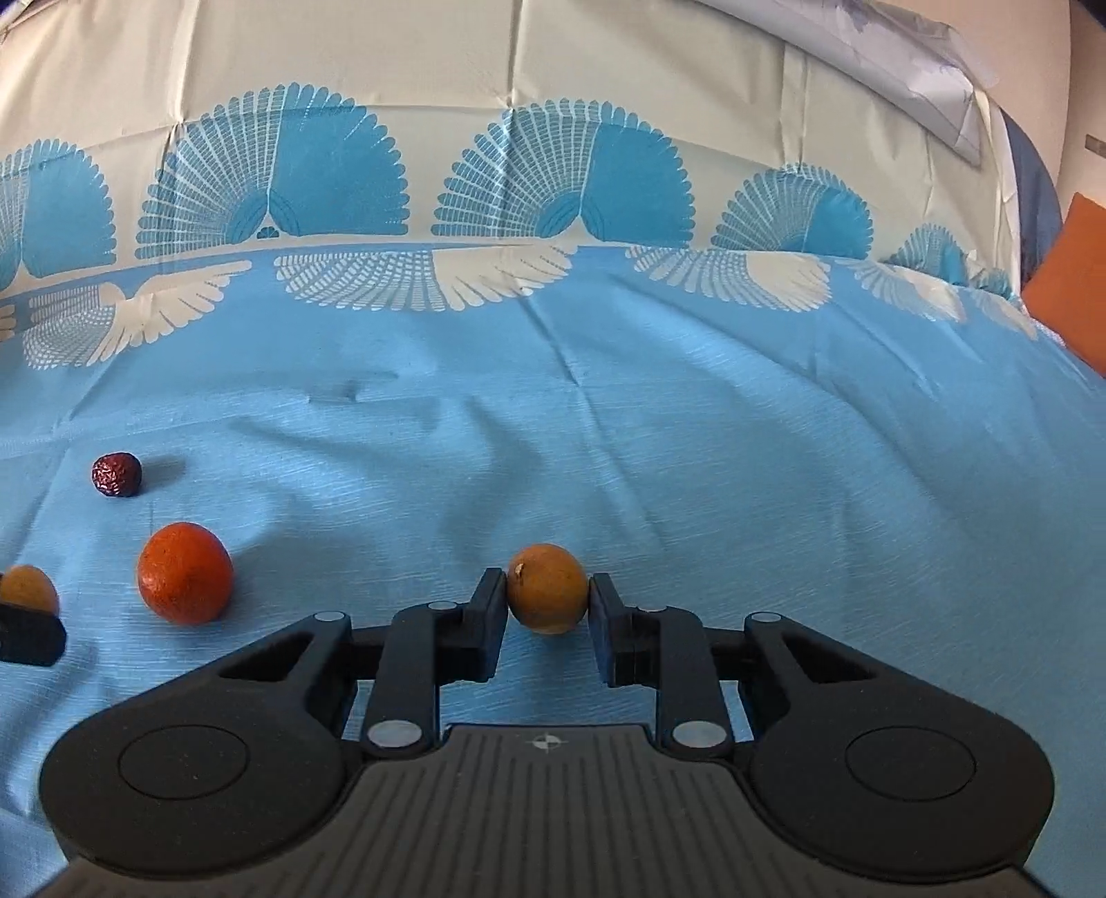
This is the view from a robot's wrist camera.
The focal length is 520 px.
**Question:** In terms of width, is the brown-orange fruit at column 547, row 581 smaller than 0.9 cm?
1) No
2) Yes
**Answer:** 1

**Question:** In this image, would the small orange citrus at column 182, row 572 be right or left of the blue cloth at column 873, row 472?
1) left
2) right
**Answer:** 1

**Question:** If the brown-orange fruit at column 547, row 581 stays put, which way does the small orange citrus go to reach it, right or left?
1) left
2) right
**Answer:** 2

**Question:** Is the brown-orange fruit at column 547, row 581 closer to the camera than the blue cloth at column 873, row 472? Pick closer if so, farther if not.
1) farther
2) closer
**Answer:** 2

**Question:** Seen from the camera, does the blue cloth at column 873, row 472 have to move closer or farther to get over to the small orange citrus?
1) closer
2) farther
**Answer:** 1

